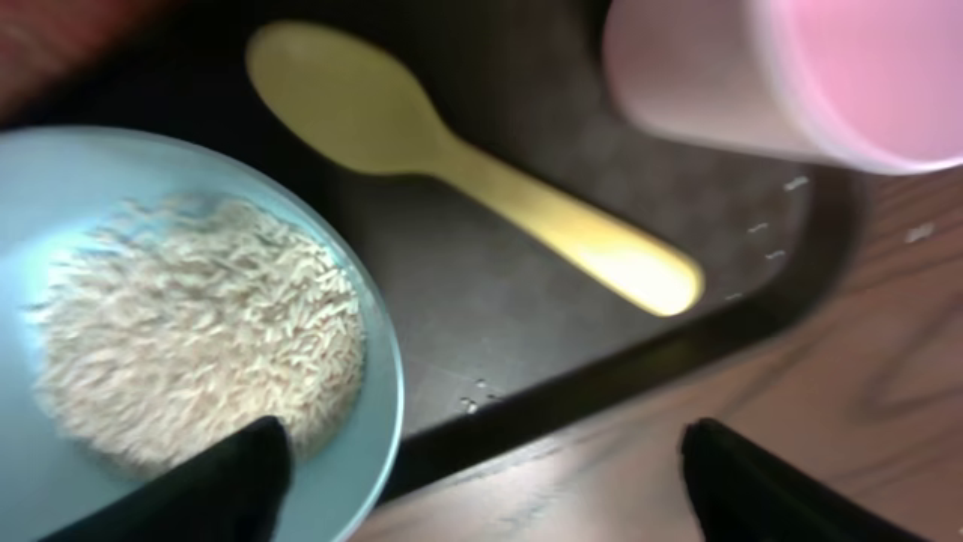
Direction to move the gripper sideways, away from the black tray near [527, 344]: left.
To bring the light blue bowl near [71, 167] to the horizontal middle of the image, push it to the right.
toward the light blue bowl near [71, 167], the camera-relative depth direction for the black tray near [527, 344]: closer
The vertical direction in the picture that takes the black tray near [527, 344] to the light blue bowl near [71, 167] is up.
